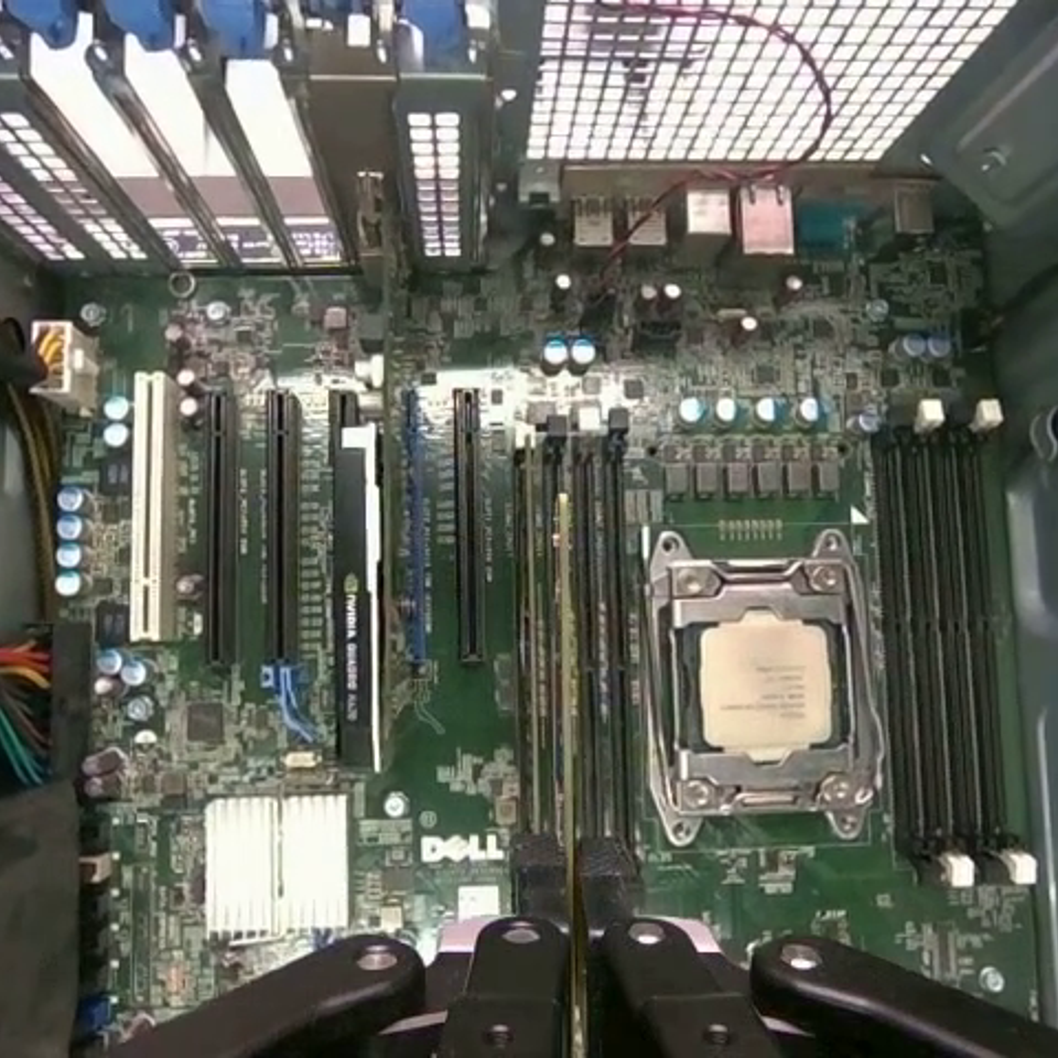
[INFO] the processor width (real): 4.4 cm.
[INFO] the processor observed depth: 28.5 cm.
